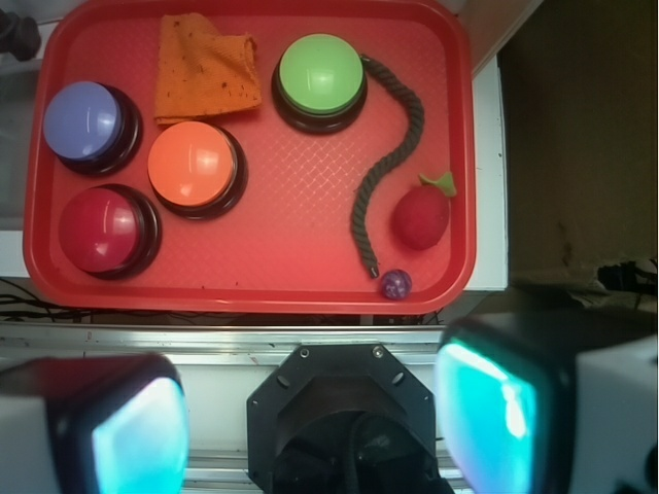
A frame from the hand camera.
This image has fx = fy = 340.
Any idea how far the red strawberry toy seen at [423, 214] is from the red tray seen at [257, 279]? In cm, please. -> Best guess: 14.8 centimetres.
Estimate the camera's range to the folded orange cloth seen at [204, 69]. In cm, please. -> It's 27.2 centimetres away.
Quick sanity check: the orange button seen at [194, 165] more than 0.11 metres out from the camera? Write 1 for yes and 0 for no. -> 1
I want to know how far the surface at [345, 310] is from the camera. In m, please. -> The depth is 0.287 metres.
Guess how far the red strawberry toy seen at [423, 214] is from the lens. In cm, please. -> Its depth is about 26.9 centimetres.
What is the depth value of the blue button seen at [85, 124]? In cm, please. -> Somewhere near 26.9 centimetres.
